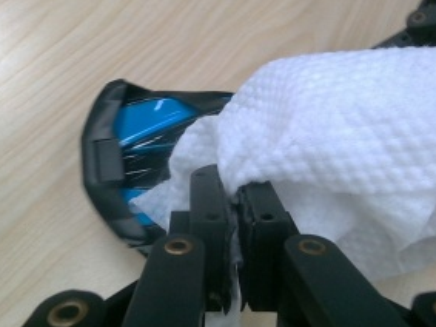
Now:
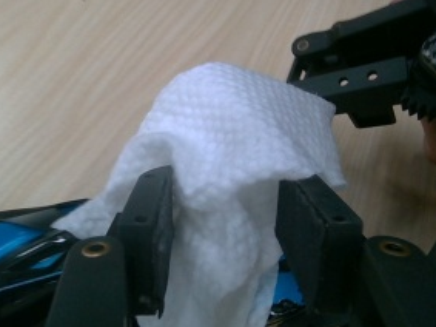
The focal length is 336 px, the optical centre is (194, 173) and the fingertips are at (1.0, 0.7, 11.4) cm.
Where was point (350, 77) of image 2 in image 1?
out of view
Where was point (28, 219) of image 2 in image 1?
[187, 99]
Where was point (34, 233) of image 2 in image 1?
[192, 112]
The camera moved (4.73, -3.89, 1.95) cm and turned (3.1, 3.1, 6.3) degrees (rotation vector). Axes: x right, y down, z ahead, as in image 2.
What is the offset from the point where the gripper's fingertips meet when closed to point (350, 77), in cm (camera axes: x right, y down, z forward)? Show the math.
In image 1: out of view, so can't triangulate
Depth by eye ≈ 12.6 cm
Right of the camera = (x - centre x) · depth / focal length = (350 - 194) · 12.6 / 336 = 5.8 cm
Down from the camera = (y - centre y) · depth / focal length = (77 - 173) · 12.6 / 336 = -3.6 cm
Offset = (right, down, depth) - fingertips = (5.8, -3.6, 12.6) - (1.0, 0.7, 11.4) = (4.8, -4.3, 1.2) cm
Would closing now pinch that exact spot? no
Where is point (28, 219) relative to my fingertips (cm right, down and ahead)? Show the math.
In image 1: (187, 99)
Lens distortion: small
Corrected for the turn = (187, 99) rotated by (-3.1, -3.1, -6.3) degrees = (162, 120)
Disparity in x = 162 - 28 = 134 px
Pixels from centre = 162 - 194 = -32 px
Depth = (focal length · move right - pixels from centre · move ahead) / disparity = (336 · 4.73 - (-32) · 1.95) / 134 = (1589.28 - (-62.4)) / 134 = 1651.68 / 134 = 12.3 cm
Right of the camera = (x - centre x) · depth / focal length = (28 - 194) · 12.3 / 336 = -6.1 cm
Down from the camera = (y - centre y) · depth / focal length = (219 - 173) · 12.3 / 336 = 1.7 cm
Offset = (right, down, depth) - fingertips = (-6.1, 1.7, 12.3) - (1.0, 0.7, 11.4) = (-7.1, 1.0, 0.9) cm
Would closing now pinch that exact spot? no
